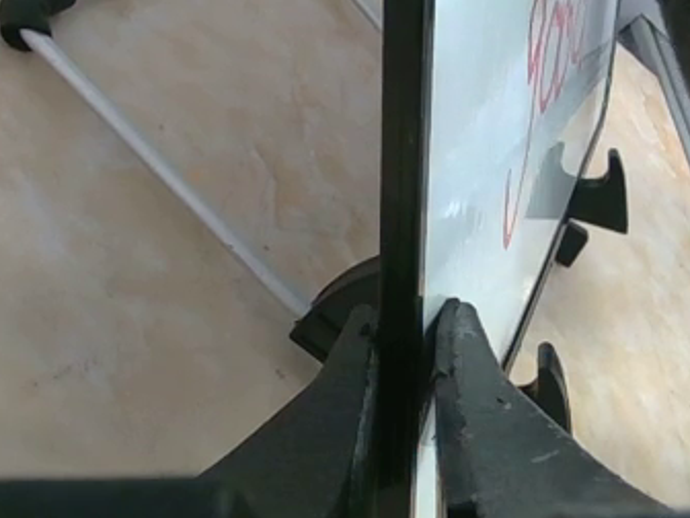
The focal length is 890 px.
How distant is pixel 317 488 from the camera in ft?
0.265

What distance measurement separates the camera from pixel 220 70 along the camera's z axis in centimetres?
25.9

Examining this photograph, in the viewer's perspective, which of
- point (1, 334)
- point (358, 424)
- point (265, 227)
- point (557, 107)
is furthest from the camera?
point (265, 227)

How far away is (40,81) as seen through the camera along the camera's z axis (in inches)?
8.27

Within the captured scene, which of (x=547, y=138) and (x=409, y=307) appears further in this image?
(x=547, y=138)

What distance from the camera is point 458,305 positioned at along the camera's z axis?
5.54 inches

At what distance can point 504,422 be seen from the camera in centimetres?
9.5

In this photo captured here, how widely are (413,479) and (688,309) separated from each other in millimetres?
319

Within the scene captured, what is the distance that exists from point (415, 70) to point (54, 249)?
10.9 cm

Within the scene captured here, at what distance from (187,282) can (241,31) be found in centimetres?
9.9

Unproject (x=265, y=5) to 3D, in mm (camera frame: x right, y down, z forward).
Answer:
(-26, -84, 293)

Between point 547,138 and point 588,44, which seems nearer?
point 547,138

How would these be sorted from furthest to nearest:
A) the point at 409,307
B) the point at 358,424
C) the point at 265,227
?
the point at 265,227
the point at 409,307
the point at 358,424

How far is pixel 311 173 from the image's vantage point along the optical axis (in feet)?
0.866

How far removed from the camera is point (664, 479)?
3.01 inches

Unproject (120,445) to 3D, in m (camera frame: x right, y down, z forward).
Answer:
(-0.043, 0.036, 0.179)

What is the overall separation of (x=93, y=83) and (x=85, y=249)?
49 mm

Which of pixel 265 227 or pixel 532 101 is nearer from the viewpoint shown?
pixel 532 101

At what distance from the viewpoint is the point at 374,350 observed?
0.124 metres

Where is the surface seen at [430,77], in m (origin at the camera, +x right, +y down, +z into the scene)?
(0.011, -0.023, 0.110)

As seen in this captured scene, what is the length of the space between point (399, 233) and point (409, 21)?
28mm

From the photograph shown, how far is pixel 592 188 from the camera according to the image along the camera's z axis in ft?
1.061

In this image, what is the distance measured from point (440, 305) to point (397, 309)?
16mm
